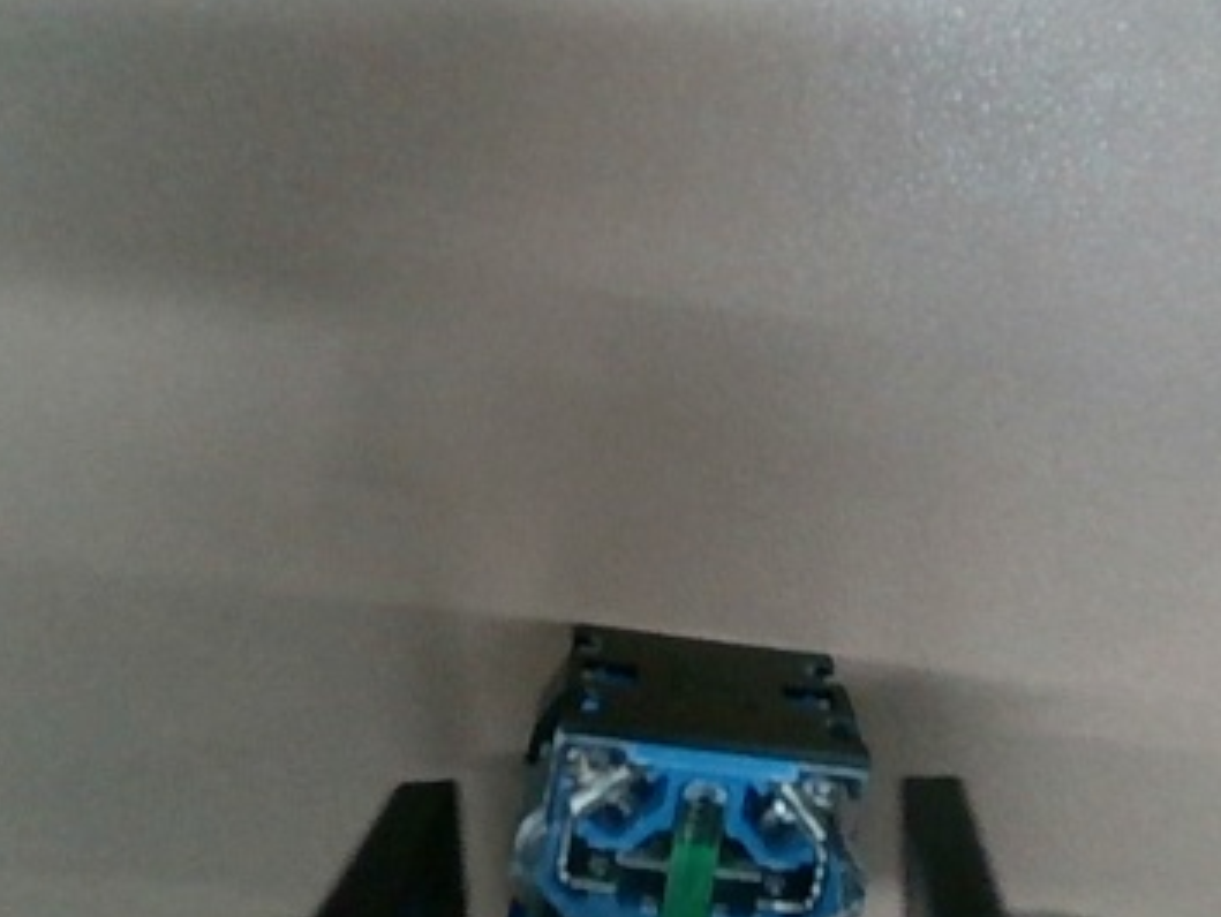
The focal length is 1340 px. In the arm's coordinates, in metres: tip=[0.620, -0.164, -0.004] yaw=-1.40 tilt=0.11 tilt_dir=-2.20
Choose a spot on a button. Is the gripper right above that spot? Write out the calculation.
Button: at (686, 852)
Where the gripper would land: (678, 842)
Error right in the image ≈ 0.001 m
Error up in the image ≈ 0.014 m
Image right, in the arm's axes = (cos(yaw), sin(yaw)) = (cos(-1.40), sin(-1.40)) = (0.170, -0.985)
Image up, in the arm's axes = (-sin(yaw), cos(yaw)) = (0.985, 0.170)
Move = error right · image right + error up · image up = 0.001 · (0.170, -0.985) + 0.014 · (0.985, 0.170) = (0.014, 0.001) m
New position = tip + move = (0.620, -0.164) + (0.014, 0.001) = (0.634, -0.163) m
Length of the move = √(0.014² + 0.001²) = 0.014 m
Lined up (within 0.02 m)? 0.014 < 0.02, so yes
